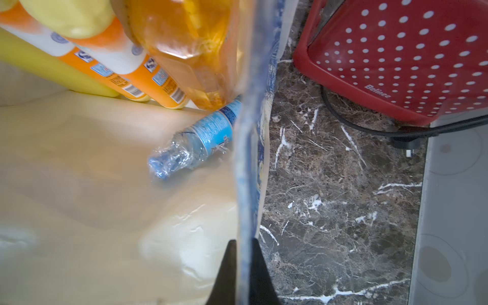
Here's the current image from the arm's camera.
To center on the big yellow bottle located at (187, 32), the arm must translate left.
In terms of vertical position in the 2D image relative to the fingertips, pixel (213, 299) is further down.
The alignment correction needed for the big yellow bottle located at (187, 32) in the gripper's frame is 4.0 cm to the left and 10.4 cm up.
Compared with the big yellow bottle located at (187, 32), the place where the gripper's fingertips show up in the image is lower.
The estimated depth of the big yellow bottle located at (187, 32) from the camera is 11.9 cm.
